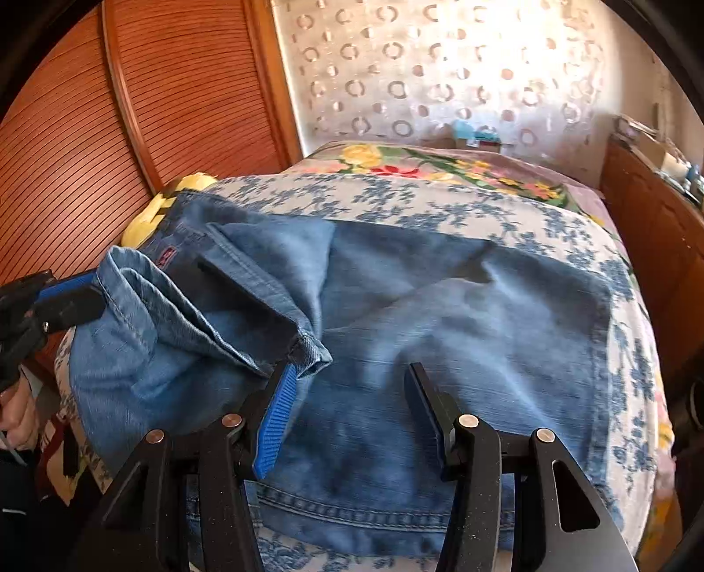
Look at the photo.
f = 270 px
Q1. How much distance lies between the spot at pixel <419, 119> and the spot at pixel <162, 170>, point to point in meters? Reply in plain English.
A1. A straight line from the spot at pixel <419, 119> to the spot at pixel <162, 170> would be 1.729 metres long.

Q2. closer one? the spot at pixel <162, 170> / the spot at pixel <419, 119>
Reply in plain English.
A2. Weighing the spot at pixel <162, 170> against the spot at pixel <419, 119> for camera distance, the nearer is the spot at pixel <162, 170>.

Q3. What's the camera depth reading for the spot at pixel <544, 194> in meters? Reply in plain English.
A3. The z-distance from the camera to the spot at pixel <544, 194> is 0.846 metres.

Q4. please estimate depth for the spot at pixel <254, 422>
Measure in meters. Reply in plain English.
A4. Looking through the camera, the spot at pixel <254, 422> is about 0.074 metres away.

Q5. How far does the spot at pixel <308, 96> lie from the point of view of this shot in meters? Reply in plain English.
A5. The z-distance from the camera to the spot at pixel <308, 96> is 1.751 metres.

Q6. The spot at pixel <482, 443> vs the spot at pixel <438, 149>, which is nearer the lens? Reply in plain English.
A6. Of the two, the spot at pixel <482, 443> and the spot at pixel <438, 149>, the one nearest the camera is the spot at pixel <482, 443>.

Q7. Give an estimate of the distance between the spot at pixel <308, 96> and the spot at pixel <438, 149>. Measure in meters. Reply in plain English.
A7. The spot at pixel <308, 96> and the spot at pixel <438, 149> are 1.338 metres apart.

